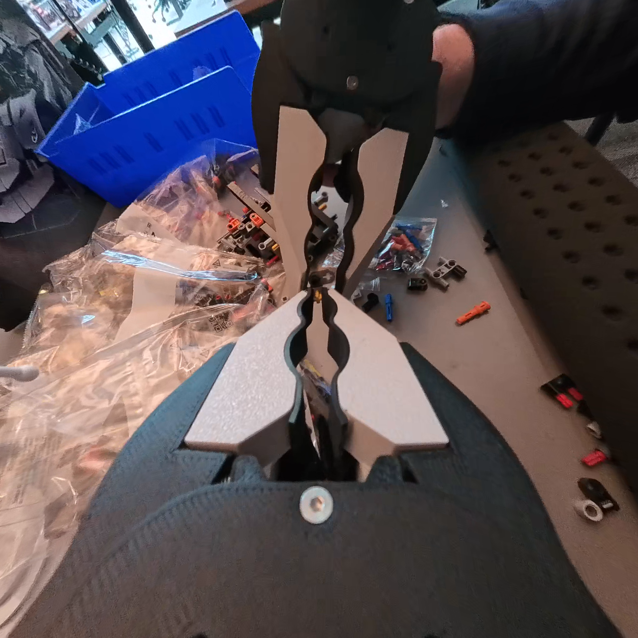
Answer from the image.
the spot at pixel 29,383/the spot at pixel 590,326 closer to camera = spot at pixel 590,326
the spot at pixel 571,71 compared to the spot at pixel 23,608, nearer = spot at pixel 23,608
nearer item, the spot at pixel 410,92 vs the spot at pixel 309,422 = spot at pixel 410,92
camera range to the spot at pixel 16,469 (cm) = 21.0
